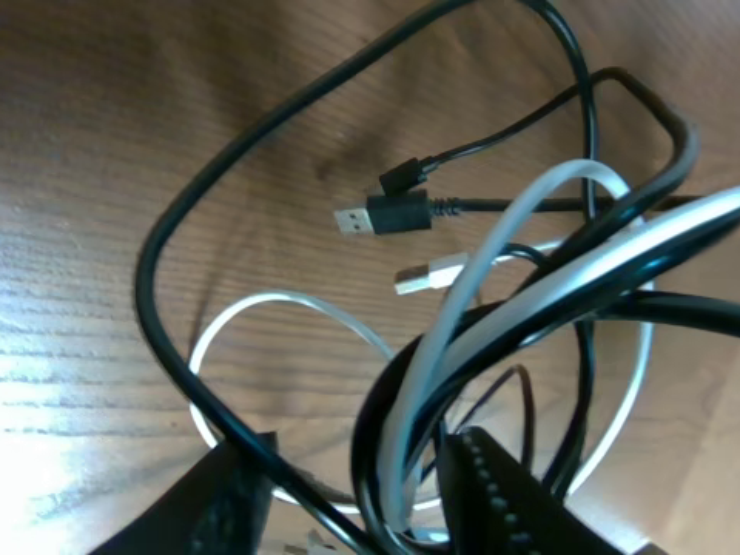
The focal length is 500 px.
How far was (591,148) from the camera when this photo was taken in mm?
305

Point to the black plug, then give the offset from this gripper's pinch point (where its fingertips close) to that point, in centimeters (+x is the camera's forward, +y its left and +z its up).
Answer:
[387, 213], offset (11.1, -1.0, 6.0)

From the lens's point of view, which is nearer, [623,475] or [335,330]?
[335,330]

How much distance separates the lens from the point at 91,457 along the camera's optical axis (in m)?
0.17

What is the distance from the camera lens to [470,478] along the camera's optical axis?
0.257 feet

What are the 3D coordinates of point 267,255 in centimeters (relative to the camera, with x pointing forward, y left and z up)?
(19.0, 3.9, 0.8)

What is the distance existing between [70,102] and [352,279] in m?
0.12

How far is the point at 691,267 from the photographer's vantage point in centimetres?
50.0

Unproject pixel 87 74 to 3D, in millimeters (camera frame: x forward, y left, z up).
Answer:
(135, 78, 56)

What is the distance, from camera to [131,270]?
0.16 metres

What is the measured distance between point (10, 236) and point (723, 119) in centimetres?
52.4

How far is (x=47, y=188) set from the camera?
138mm

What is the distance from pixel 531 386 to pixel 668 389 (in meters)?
0.32

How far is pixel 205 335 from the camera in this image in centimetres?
18.3

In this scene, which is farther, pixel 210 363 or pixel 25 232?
pixel 210 363

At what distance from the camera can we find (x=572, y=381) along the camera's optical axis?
402mm

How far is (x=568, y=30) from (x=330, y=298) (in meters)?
0.19

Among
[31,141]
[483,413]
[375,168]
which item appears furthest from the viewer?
[483,413]

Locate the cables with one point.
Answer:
[588,262]
